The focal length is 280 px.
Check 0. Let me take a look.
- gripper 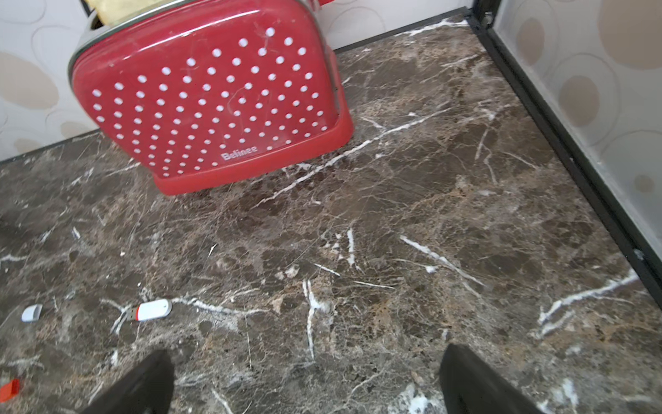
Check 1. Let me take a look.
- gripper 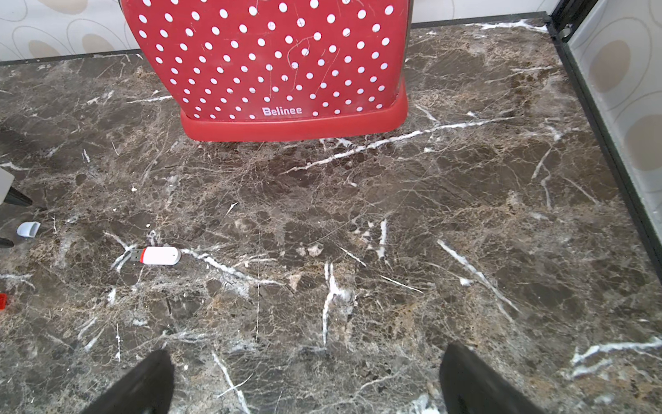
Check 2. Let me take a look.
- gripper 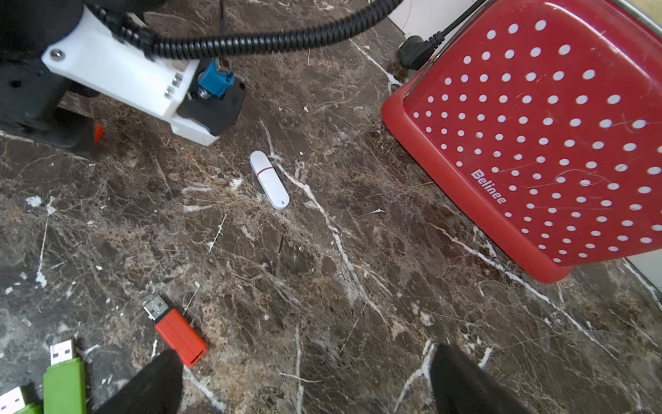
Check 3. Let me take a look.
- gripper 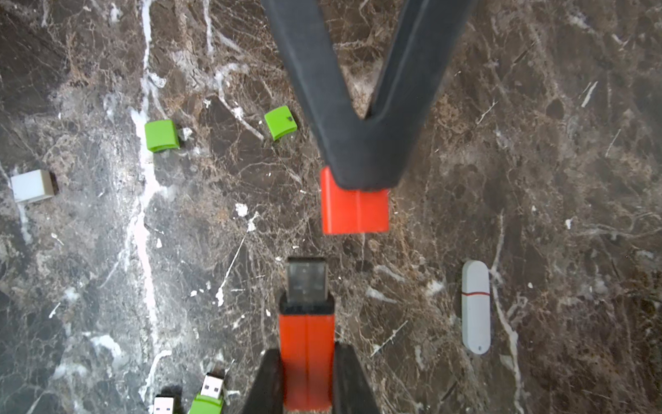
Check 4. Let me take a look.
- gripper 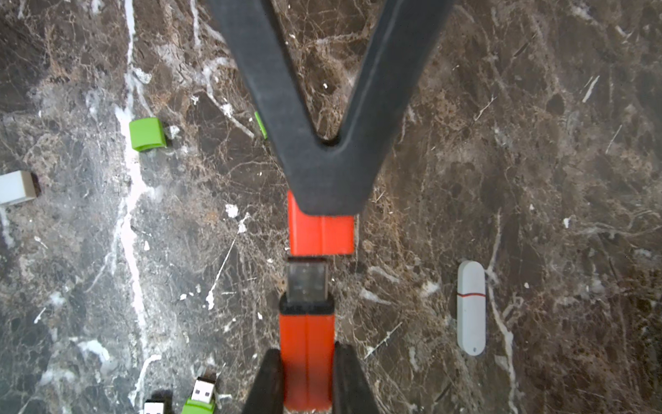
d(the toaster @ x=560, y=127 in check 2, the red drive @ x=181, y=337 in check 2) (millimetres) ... 333
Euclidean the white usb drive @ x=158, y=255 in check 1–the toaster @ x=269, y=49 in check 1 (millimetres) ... 229
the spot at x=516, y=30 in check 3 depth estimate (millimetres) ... 240
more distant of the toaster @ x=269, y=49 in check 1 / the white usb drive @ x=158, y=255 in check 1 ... white usb drive
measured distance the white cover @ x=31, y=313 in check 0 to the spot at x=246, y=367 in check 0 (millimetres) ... 319
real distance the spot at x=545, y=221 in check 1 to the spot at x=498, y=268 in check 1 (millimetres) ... 68
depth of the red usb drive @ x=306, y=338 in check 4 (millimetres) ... 86
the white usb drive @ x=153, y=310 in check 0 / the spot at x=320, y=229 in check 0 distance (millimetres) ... 213
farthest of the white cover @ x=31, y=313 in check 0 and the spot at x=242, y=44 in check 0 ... white cover @ x=31, y=313 in check 0
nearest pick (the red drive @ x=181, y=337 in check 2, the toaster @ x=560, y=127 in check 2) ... red drive
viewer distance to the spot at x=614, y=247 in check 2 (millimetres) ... 279
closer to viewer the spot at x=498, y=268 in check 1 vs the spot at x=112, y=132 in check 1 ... spot at x=498, y=268 in check 1
